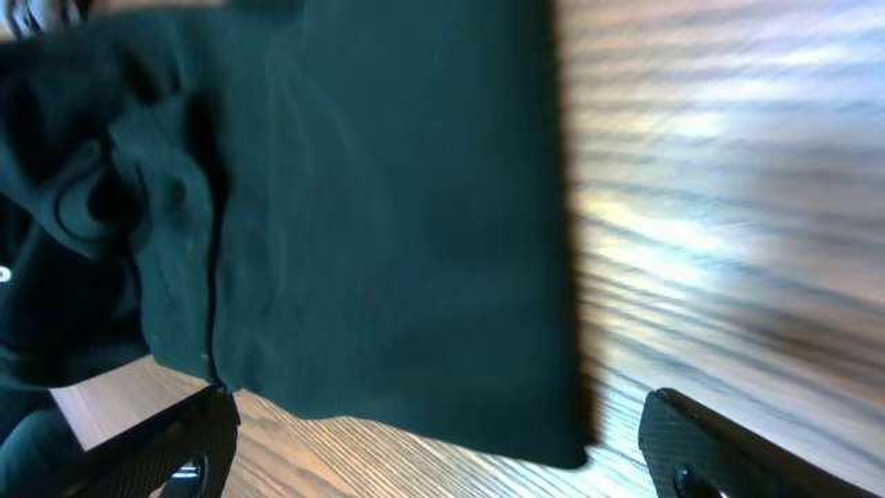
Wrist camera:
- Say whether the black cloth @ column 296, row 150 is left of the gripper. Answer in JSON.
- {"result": true}
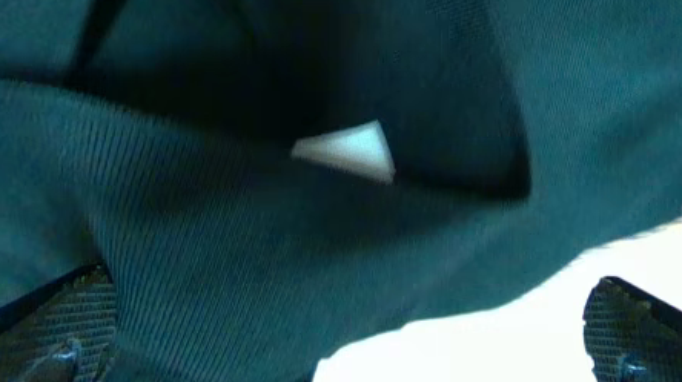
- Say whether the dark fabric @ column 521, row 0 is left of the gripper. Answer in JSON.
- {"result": false}
